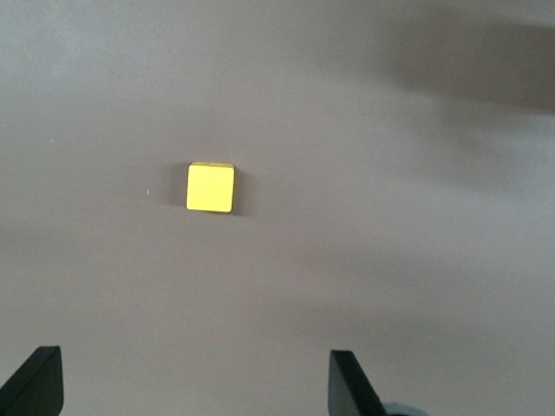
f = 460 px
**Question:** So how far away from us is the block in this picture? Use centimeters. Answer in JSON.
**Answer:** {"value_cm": 50}

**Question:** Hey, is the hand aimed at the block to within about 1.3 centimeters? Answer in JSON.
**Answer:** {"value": false}

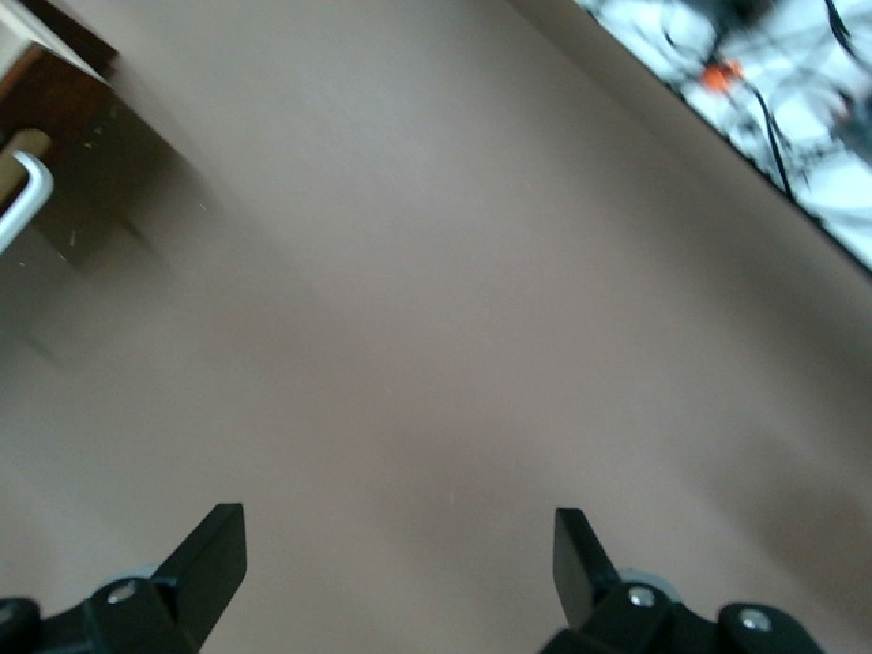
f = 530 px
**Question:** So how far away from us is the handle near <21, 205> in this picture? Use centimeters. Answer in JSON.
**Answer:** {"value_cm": 42}

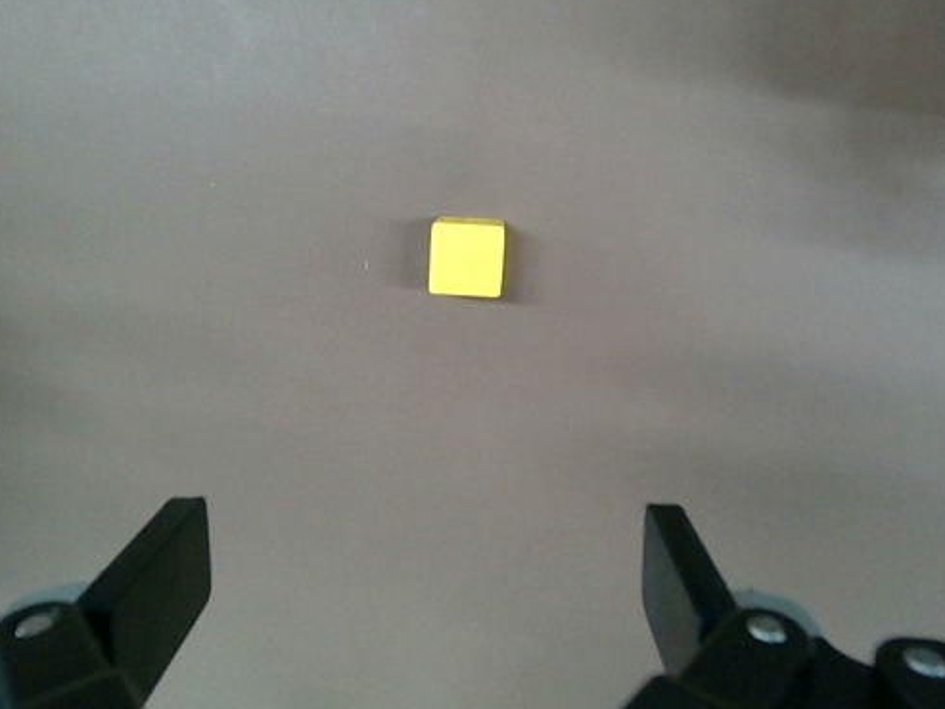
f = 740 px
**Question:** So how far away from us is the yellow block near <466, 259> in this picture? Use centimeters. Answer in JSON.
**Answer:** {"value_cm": 50}

